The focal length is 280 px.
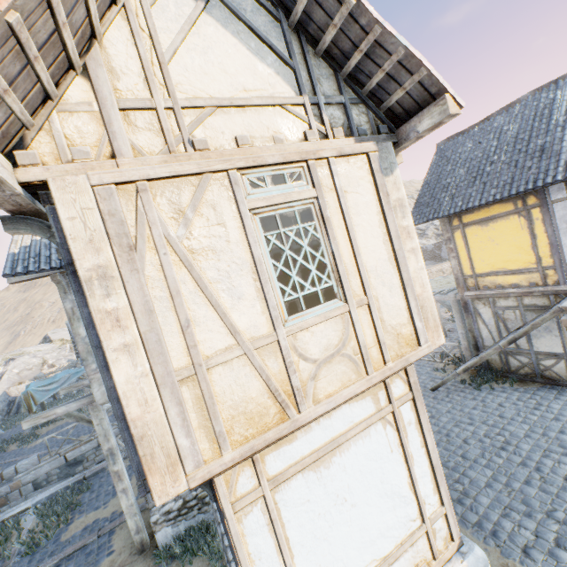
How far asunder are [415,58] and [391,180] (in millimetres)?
1363

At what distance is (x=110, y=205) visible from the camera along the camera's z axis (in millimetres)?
2520

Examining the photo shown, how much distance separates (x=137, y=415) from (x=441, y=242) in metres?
46.5

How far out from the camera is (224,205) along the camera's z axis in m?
2.98

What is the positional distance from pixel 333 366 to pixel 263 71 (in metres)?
3.62

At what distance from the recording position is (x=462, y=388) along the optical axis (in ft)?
32.1

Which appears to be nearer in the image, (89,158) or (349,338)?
(89,158)

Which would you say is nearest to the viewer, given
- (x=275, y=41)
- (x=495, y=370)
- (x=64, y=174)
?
(x=64, y=174)

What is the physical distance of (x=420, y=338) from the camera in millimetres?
3926

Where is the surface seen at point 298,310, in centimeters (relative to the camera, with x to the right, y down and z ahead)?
(17, 31, 324)

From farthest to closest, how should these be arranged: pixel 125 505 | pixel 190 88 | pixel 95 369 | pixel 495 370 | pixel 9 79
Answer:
pixel 495 370 → pixel 125 505 → pixel 95 369 → pixel 190 88 → pixel 9 79

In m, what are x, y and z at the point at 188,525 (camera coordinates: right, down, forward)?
(-2.38, 6.06, 7.09)

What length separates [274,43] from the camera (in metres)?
3.48

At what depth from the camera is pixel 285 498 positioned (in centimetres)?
323

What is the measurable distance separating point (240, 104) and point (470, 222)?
29.5ft

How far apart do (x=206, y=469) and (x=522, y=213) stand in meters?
10.1

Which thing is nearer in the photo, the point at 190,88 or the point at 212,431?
the point at 212,431

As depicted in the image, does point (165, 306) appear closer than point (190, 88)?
Yes

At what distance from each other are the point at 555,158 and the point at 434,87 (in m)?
6.45

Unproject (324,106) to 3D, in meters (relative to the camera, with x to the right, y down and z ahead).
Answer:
(0.54, -2.32, 3.72)

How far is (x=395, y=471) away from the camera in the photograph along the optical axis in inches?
153

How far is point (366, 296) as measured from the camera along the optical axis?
142 inches

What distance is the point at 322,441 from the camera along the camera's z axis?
3465 millimetres
